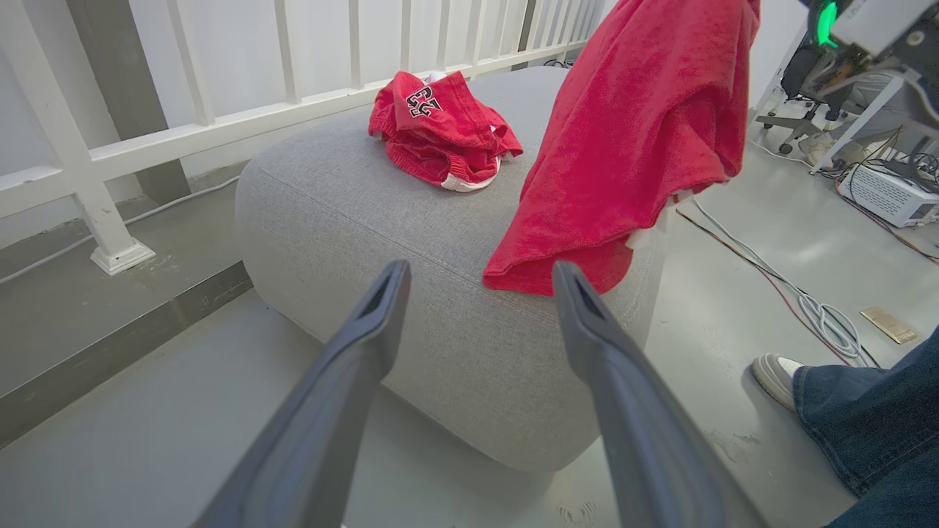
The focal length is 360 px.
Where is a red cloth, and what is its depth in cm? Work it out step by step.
Pixel: (448, 136)
Opposite edges: (392, 80), (488, 183)
Span in pixels = sqrt((488 - 392)**2 + (183 - 80)**2) = 141 px
Actual span ~ 15.9 cm
Depth = focal length * actual span / span in pixels = 360 * 15.9 / 141 = 40.6 cm
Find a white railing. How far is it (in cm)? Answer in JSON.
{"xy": [108, 158], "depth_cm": 51.7}
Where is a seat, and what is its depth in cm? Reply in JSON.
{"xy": [337, 215], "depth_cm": 39.6}
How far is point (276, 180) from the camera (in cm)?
43.0
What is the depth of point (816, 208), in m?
1.482
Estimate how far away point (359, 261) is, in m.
0.383
